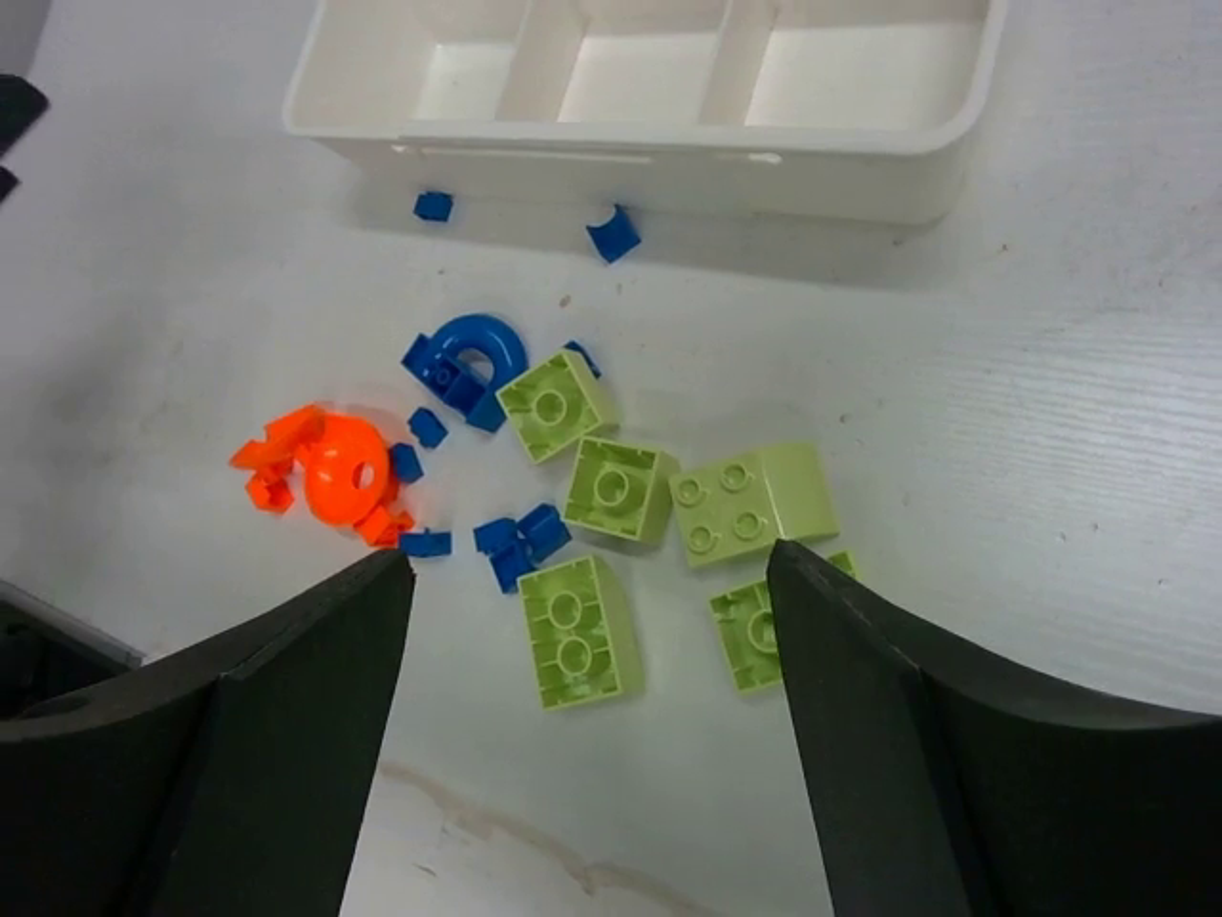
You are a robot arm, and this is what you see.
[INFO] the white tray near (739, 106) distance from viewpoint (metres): 0.276
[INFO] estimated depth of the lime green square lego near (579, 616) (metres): 0.258
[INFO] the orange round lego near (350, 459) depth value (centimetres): 32.7
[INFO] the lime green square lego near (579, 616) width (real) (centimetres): 3.6
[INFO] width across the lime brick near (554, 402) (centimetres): 3.6
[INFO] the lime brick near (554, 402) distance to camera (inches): 11.1
